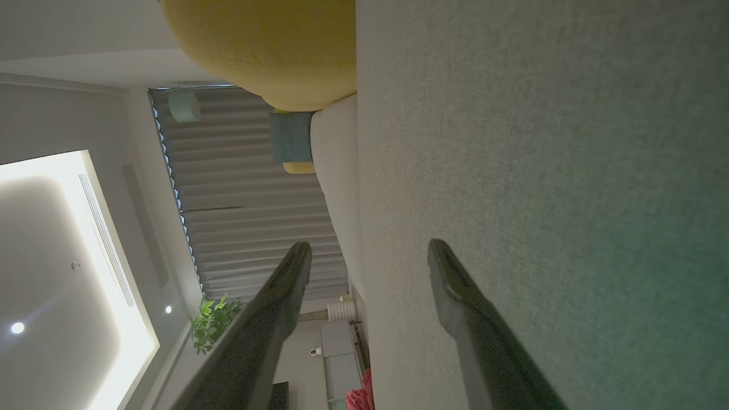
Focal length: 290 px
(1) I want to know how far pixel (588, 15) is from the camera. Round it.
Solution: About 0.08 m from the camera.
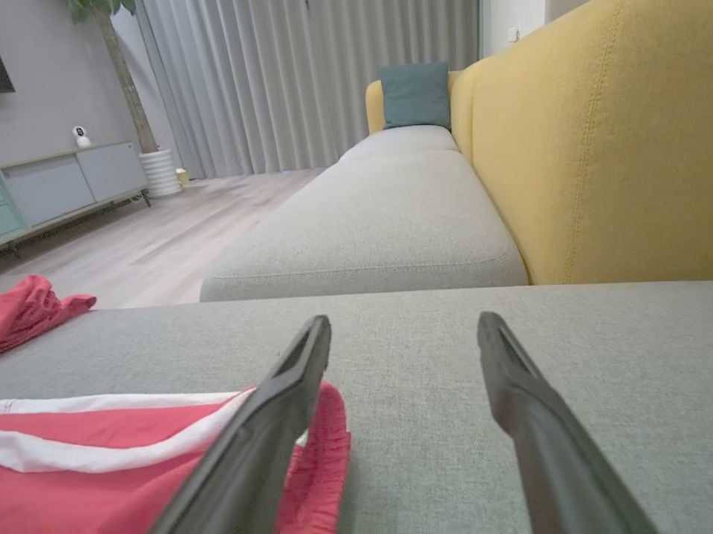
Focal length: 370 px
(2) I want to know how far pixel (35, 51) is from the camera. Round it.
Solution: About 2.65 m from the camera.
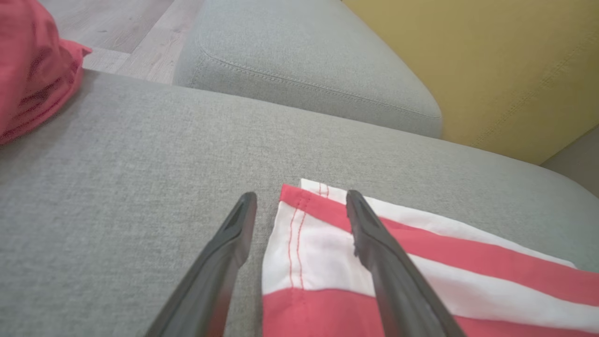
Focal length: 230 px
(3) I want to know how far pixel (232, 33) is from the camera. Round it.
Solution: About 0.37 m from the camera.
